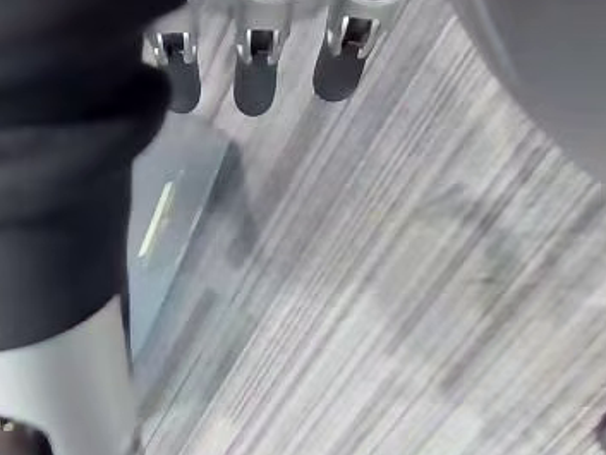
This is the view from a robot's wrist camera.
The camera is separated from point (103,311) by 64 mm.
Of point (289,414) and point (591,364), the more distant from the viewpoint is point (289,414).
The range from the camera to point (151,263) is 601 mm.
